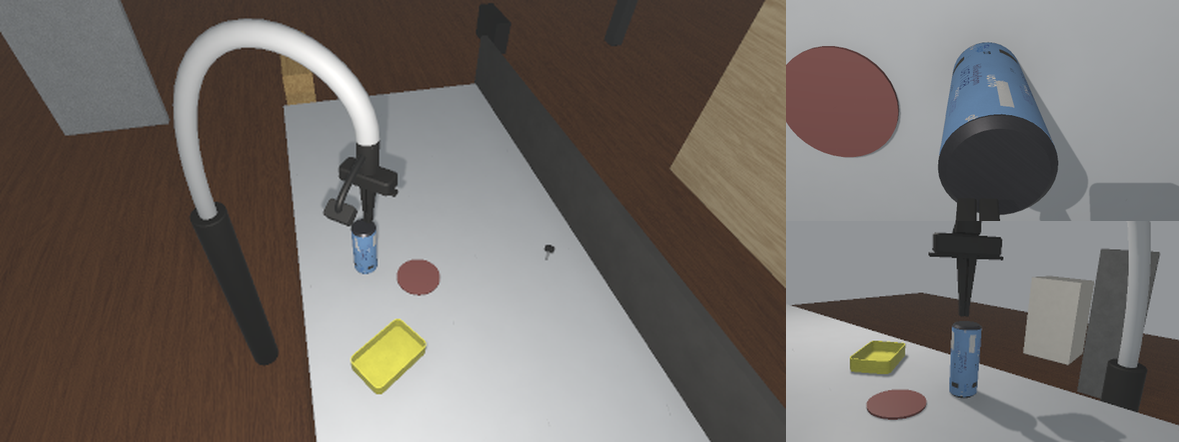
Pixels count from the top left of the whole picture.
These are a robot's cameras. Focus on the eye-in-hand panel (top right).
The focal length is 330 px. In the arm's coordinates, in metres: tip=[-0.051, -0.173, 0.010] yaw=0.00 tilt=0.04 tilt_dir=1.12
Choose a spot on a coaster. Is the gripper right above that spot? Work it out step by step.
Coaster: at (838, 101)
Spot straight below the gripper: (977, 187)
Offset right in the picture ≈ -0.112 m
Offset up in the picture ≈ -0.015 m, ignoring height (the point only appears above the landing spot because of the viewpoint)
Picture right, in the arm's axes = (cos(yaw), sin(yaw)) = (cos(0.00), sin(0.00)) = (1.000, 0.000)
Picture up, in the arm's axes = (-sin(yaw), cos(yaw)) = (0.000, 1.000)
Move = offset right × picture right + offset up × picture up = -0.112 × (1.000, 0.000) + (-0.015) × (0.000, 1.000) = (-0.112, -0.015) m
Target = tip + move = (-0.051, -0.173) + (-0.112, -0.015) = (-0.163, -0.188) m
Distance to move = √((-0.112)² + (-0.015)²) = 0.113 m
Lined up (within 0.02 m)? 0.113 ≥ 0.02, so no
